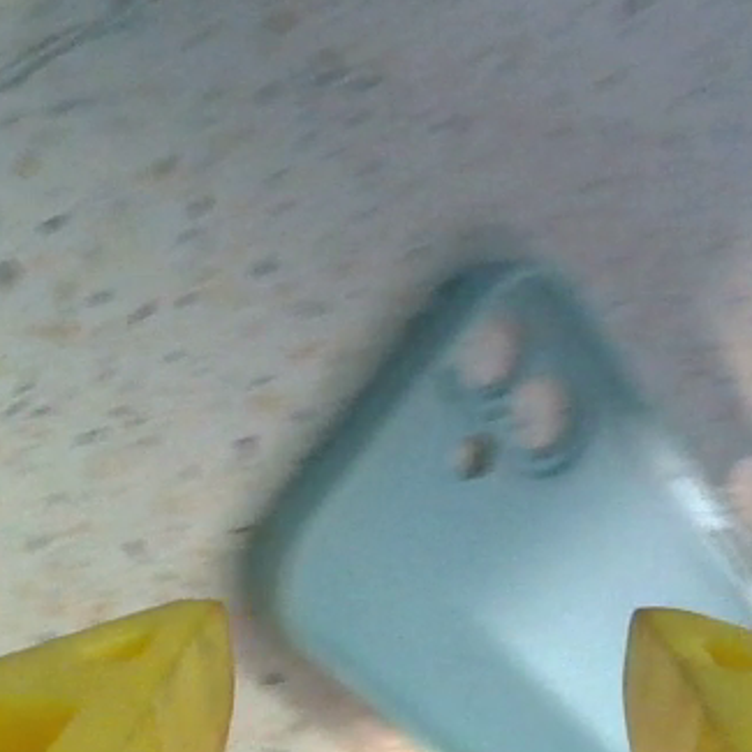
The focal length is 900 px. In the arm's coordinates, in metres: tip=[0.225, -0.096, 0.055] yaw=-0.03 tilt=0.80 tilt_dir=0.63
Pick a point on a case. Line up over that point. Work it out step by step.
Case: pixel (531, 565)
Going straight down, the gripper lands at: (223, 556)
Gap right in the image ≈ 0.060 m
Gap up in the image ≈ -0.011 m
Image right, in the arm's axes = (cos(yaw), sin(yaw)) = (cos(-0.03), sin(-0.03)) = (1.000, -0.030)
Image up, in the arm's axes = (-sin(yaw), cos(yaw)) = (0.030, 1.000)
Move = gap right × image right + gap up × image up = 0.060 × (1.000, -0.030) + (-0.011) × (0.030, 1.000) = (0.060, -0.013) m
Target = tip + move = (0.225, -0.096) + (0.060, -0.013) = (0.285, -0.109) m
Length of the move = √(0.060² + (-0.013)²) = 0.061 m
Lined up before moving (within 0.02 m)? 0.061 ≥ 0.02, so no
